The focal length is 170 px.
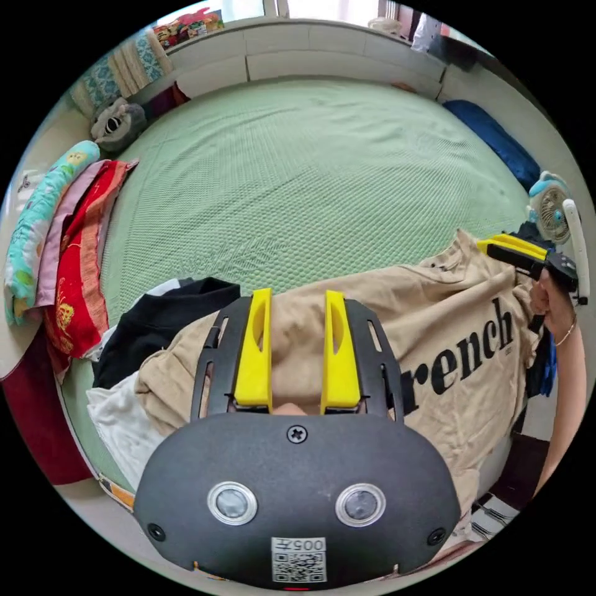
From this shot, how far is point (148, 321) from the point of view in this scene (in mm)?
123

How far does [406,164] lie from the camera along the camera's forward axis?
24.8 centimetres

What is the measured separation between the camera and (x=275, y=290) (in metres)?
0.205

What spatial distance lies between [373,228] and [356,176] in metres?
0.111

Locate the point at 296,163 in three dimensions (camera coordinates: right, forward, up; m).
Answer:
(-0.007, 0.248, 0.240)

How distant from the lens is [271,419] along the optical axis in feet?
0.161

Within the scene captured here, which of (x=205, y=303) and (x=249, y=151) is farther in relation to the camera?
(x=249, y=151)

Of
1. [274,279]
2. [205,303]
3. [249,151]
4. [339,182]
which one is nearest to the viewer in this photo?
[205,303]

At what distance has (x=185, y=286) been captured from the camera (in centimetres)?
13.4

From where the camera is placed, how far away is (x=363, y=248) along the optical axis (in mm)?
214

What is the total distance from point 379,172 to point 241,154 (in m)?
0.272

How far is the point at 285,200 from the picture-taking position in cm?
23.0

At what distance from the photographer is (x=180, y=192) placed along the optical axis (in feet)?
0.853

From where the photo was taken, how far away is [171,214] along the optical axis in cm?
24.9

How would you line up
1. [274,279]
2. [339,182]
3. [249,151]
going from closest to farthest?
[274,279] < [339,182] < [249,151]

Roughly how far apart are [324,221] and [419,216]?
6.36 inches

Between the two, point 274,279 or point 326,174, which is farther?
point 326,174

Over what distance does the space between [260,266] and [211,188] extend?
198 millimetres

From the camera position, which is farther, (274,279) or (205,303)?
(274,279)

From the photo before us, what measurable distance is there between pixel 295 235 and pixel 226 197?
14.3cm

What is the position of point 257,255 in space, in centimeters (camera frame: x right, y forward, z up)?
(-5.4, 21.4, 5.9)

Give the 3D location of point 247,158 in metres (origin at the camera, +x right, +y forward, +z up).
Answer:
(-0.102, 0.261, 0.276)

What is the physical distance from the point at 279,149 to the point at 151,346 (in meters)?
0.378
